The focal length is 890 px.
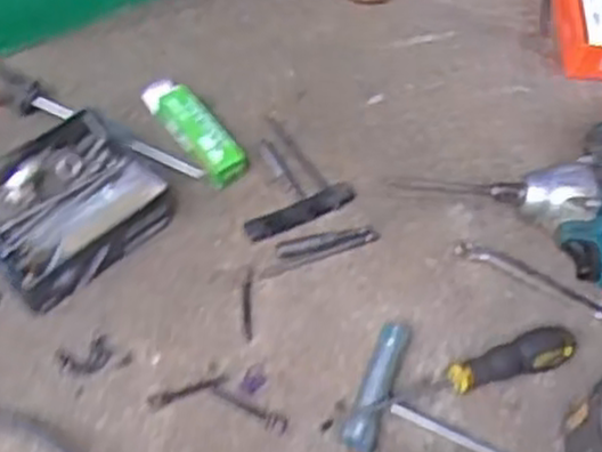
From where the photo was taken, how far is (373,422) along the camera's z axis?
0.578 m

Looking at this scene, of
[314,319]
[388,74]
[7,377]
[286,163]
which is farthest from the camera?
[388,74]

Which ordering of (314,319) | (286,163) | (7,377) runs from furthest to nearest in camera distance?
(286,163)
(314,319)
(7,377)

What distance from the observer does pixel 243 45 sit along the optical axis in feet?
2.512

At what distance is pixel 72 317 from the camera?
0.611 m

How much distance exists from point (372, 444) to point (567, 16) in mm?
428

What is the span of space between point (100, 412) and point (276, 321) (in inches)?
5.42

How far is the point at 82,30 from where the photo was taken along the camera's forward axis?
0.731 m

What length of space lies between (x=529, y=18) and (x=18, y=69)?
0.458 metres

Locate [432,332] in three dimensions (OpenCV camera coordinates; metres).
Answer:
(0.092, 0.075, 0.631)

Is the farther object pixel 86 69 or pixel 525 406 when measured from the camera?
pixel 86 69

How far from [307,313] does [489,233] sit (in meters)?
0.164

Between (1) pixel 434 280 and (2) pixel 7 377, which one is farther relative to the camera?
(1) pixel 434 280

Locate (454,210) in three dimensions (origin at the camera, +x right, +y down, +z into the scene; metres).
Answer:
(0.118, -0.012, 0.695)

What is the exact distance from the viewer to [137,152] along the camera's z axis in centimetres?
67.8

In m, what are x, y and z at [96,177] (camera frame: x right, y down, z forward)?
(-0.147, -0.035, 0.629)

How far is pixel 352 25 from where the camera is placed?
0.801 metres

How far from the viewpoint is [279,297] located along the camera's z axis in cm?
63.9

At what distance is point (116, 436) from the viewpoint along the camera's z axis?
0.573m

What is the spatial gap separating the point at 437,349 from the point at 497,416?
6.0cm

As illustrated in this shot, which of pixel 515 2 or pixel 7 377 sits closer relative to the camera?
pixel 7 377

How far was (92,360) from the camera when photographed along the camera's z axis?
1.944 feet

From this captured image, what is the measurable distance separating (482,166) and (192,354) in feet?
0.926
